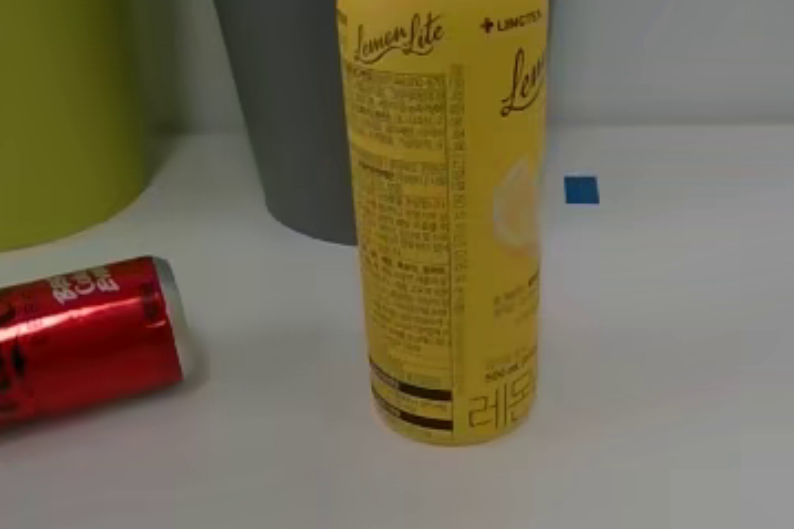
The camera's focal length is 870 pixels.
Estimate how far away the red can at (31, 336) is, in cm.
33.0
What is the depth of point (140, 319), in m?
0.324
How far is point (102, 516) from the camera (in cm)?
29.7
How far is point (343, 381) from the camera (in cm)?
35.6
